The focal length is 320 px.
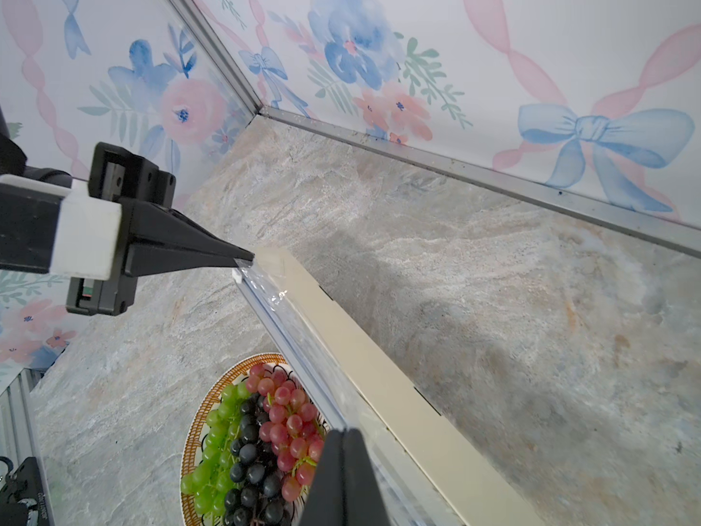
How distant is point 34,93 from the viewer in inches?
21.18

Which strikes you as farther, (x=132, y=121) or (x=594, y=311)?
(x=132, y=121)

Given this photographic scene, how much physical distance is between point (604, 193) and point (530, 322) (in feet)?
0.553

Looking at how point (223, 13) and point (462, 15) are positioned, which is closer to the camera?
point (462, 15)

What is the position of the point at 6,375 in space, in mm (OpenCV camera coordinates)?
(-707, 216, 663)

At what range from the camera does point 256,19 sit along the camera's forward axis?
536mm

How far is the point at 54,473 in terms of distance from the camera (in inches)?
20.06

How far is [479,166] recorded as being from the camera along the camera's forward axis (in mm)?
466

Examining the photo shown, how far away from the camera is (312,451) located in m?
0.327

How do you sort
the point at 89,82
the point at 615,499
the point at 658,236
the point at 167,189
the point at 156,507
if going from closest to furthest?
1. the point at 167,189
2. the point at 615,499
3. the point at 658,236
4. the point at 156,507
5. the point at 89,82

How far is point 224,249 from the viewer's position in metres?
0.231

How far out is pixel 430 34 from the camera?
35.7 cm

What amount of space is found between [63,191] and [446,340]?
348 millimetres

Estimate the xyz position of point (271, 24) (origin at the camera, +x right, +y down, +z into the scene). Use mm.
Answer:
(-127, -358, 519)

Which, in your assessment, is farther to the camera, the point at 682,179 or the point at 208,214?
the point at 208,214

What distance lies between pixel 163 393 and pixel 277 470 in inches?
9.73

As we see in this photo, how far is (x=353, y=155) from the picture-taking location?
0.560 metres

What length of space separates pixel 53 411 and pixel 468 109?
0.821 metres

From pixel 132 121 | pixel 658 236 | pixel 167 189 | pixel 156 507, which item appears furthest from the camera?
pixel 132 121

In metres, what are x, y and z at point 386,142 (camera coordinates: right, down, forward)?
(0.061, -0.195, 0.559)

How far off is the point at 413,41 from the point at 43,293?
80.2cm

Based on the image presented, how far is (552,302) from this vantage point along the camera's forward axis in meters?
0.348

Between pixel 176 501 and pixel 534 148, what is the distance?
1.961 ft
